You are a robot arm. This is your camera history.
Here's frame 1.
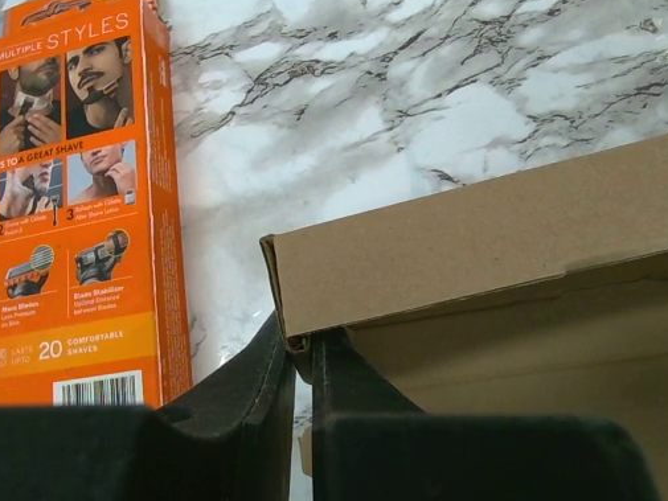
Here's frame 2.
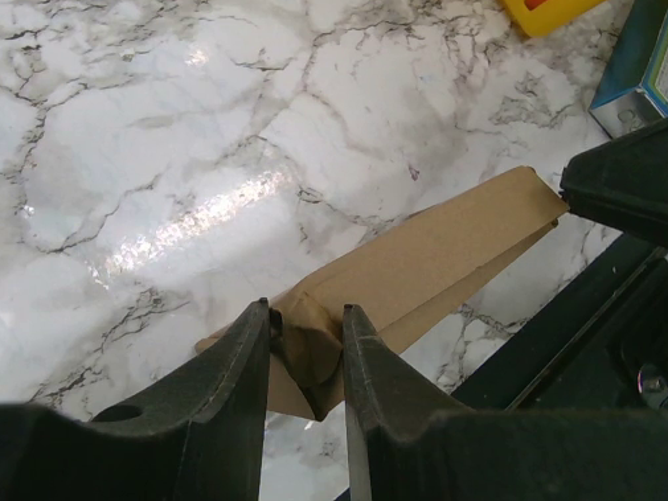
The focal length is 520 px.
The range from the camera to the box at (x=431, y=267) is 168 mm.
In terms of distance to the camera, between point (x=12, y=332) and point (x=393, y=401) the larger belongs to point (x=12, y=332).
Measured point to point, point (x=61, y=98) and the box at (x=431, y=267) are 164 mm apart.
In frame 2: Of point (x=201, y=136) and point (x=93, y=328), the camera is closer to point (x=93, y=328).
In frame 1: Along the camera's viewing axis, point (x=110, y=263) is 187 mm out.
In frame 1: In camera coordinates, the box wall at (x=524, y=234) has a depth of 102 mm.
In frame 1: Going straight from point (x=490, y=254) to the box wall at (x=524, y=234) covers 8 mm.
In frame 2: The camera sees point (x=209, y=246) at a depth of 224 mm.
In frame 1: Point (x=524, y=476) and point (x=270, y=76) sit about 209 mm from each other.
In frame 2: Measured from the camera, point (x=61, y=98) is 210 mm away.
